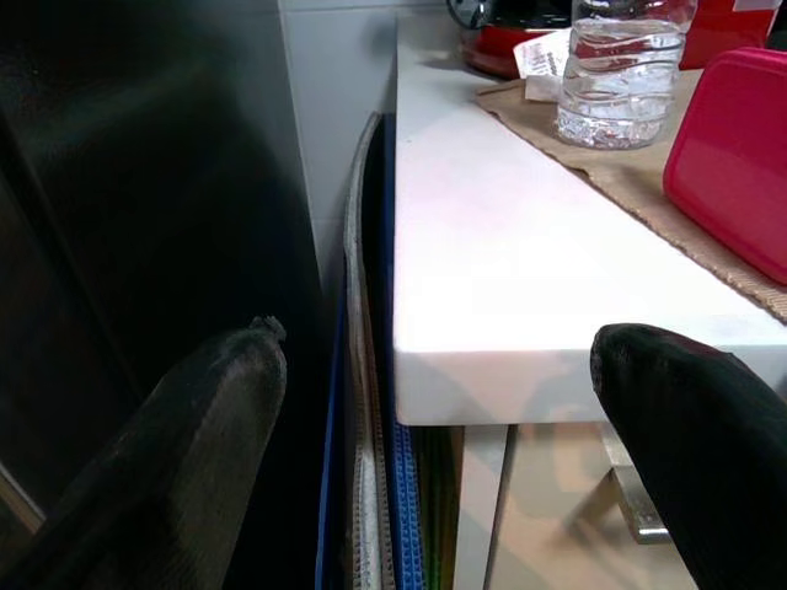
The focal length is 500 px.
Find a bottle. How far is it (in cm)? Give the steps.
Pixel: (627, 42)
Edge pixels: (567, 62), (675, 78)
Size in pixels = √((675 - 567)² + (78 - 62)²) = 109 px
Physical size ≈ 6.1 cm
Depth = focal length × physical size / size in pixels = 500 × 6.1 / 109 = 28.0 cm
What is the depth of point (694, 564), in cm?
7.3
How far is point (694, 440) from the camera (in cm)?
7.0
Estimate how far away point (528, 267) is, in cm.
19.2
